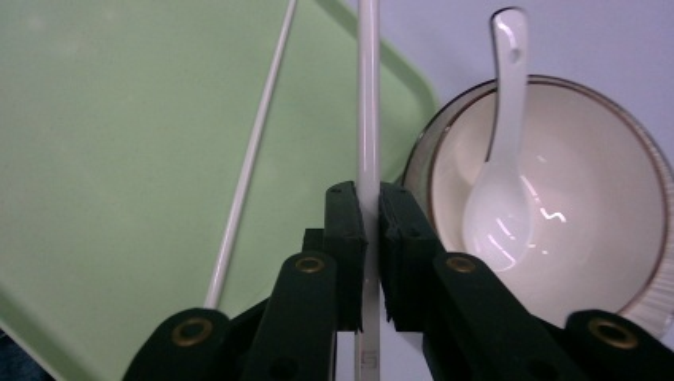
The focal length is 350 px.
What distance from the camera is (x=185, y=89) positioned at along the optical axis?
0.705 ft

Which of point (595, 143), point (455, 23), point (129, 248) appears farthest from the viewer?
point (455, 23)

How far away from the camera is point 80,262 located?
0.635 ft

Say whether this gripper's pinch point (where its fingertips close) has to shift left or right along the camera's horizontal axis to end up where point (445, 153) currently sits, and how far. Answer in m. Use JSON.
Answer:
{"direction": "right", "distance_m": 0.043}

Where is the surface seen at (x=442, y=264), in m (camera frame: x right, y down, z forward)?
(0.021, 0.015, 0.070)

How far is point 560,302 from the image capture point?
172mm

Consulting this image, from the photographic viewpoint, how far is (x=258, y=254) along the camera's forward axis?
0.205 m

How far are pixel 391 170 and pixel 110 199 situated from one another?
0.169m

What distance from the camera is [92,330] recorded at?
0.189 meters

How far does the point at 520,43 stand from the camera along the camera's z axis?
0.152 metres

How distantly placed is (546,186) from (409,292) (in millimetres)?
159

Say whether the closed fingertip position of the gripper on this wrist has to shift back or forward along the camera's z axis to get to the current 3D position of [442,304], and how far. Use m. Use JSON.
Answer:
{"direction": "back", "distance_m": 0.048}

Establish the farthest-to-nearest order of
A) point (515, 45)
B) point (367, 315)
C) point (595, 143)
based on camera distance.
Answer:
point (595, 143), point (515, 45), point (367, 315)

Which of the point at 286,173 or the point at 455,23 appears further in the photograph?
the point at 455,23

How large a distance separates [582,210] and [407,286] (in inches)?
6.27

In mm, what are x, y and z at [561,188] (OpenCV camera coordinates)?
(124, -1, 189)

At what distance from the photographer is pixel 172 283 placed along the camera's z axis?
0.197 m

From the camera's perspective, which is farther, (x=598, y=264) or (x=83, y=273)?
(x=83, y=273)

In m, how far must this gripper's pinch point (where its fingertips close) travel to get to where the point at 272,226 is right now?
0.108

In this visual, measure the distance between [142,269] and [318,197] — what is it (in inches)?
4.31

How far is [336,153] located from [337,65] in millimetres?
60

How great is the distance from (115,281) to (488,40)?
0.953 ft

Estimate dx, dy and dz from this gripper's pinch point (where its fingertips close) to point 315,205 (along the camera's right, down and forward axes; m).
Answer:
(-0.022, 0.003, 0.100)

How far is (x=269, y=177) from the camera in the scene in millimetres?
212

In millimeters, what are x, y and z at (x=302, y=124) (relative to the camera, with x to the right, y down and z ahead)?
(-21, -42, 220)

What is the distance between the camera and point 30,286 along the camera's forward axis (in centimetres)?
18.9

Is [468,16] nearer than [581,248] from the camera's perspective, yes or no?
No
